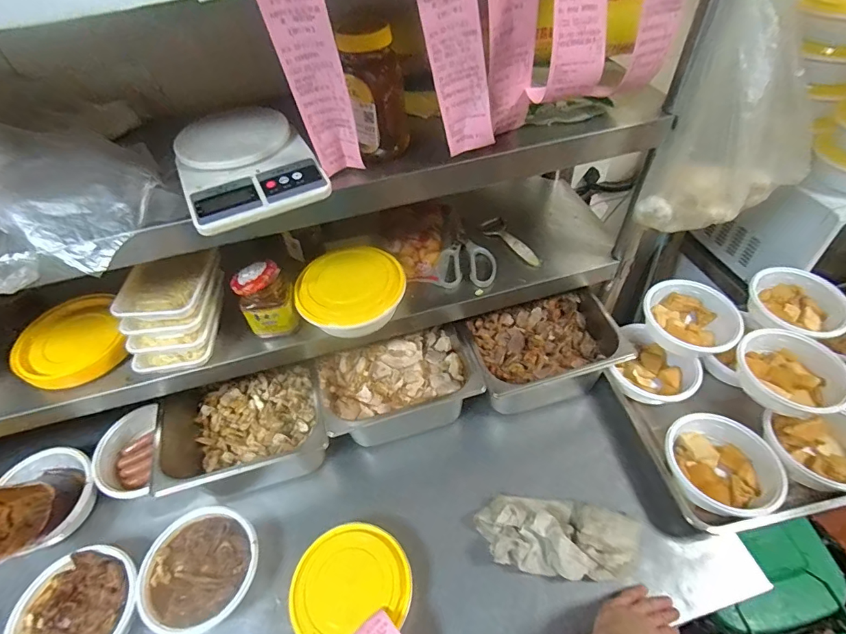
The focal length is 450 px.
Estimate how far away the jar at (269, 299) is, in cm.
67.5
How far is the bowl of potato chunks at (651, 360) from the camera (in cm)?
86.3
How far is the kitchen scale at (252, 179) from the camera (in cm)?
52.9
